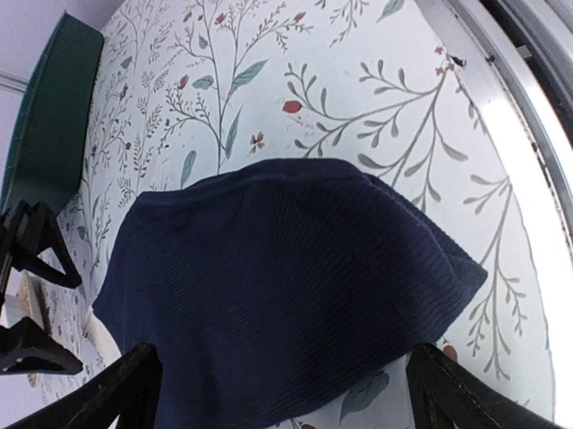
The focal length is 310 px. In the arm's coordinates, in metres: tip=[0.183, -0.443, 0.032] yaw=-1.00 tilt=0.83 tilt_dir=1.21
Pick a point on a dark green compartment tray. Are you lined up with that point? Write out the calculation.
Dark green compartment tray: pixel (45, 161)
Where the gripper would land, going straight down: (317, 349)
Error right in the image ≈ -0.296 m
Error up in the image ≈ 0.135 m
Image right, in the arm's axes = (cos(yaw), sin(yaw)) = (cos(-1.00), sin(-1.00)) = (0.540, -0.841)
Image up, in the arm's axes = (-sin(yaw), cos(yaw)) = (0.841, 0.540)
Move = error right × image right + error up × image up = -0.296 × (0.540, -0.841) + 0.135 × (0.841, 0.540) = (-0.046, 0.322) m
New position = tip + move = (0.183, -0.443) + (-0.046, 0.322) = (0.137, -0.121) m
Distance to move = √((-0.046)² + 0.322²) = 0.325 m
Lined up (within 0.02 m)? 0.325 ≥ 0.02, so no
